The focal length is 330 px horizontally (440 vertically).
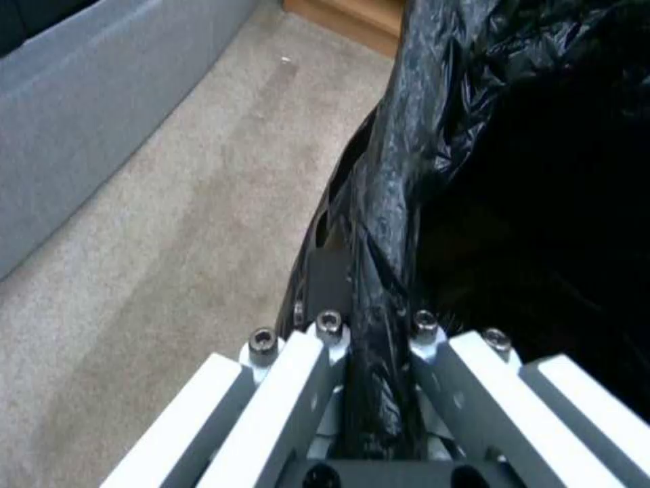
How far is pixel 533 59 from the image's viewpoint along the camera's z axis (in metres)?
0.150

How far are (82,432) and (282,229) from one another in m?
0.344

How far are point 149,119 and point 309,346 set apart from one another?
25.05 inches

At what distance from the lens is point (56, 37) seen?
1.382 ft

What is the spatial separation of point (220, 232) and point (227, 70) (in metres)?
0.362

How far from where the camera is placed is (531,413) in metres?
0.067

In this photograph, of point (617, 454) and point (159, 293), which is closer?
point (617, 454)

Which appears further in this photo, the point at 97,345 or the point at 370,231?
the point at 97,345

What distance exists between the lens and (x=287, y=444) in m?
0.069

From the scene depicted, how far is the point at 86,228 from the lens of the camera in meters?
0.506

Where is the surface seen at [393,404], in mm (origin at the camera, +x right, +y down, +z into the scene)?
(19, 33, 91)

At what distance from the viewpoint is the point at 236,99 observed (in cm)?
72.7

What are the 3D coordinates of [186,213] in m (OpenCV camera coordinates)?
(-0.234, -0.039, 0.557)

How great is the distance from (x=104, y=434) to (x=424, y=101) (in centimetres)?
44.9

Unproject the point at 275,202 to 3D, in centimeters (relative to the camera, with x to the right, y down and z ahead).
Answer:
(-9.1, -5.7, 61.0)

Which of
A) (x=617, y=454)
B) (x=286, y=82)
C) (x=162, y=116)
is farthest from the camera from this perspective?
(x=286, y=82)

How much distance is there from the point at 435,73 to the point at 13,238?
545 mm

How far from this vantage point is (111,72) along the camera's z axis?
19.43 inches

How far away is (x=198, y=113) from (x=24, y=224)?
1.097 feet

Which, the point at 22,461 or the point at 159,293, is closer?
the point at 22,461

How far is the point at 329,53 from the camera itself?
0.904m

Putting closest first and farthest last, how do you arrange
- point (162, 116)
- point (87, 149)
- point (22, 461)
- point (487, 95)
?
point (487, 95) < point (22, 461) < point (87, 149) < point (162, 116)

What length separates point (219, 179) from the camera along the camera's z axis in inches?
23.85
